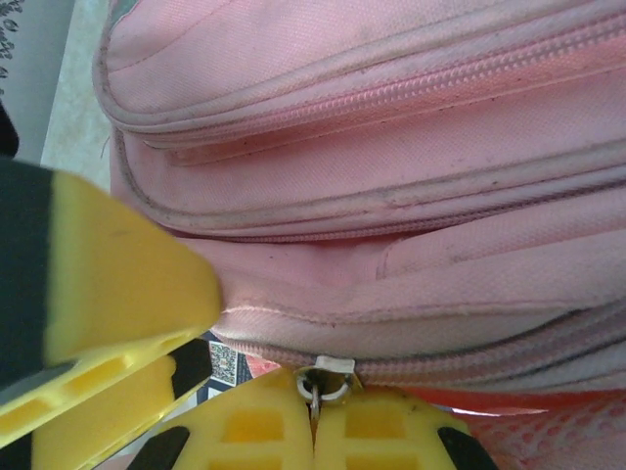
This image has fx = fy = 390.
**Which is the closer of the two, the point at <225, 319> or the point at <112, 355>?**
The point at <112, 355>

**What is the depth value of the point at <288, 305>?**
8.2 cm

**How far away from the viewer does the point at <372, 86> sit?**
8.6 cm

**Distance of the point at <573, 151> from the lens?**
7.7 cm

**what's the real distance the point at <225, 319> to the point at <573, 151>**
8.1 cm

